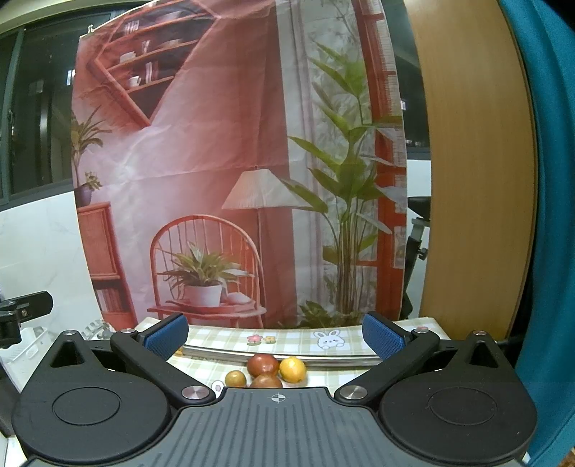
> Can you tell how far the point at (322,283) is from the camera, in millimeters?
around 929 millimeters
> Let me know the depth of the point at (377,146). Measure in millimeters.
around 790 millimeters
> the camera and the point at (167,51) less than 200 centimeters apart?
yes
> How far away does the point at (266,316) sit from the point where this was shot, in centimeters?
around 97.5 centimeters
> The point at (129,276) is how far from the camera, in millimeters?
around 944 millimeters
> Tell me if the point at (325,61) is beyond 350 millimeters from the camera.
yes
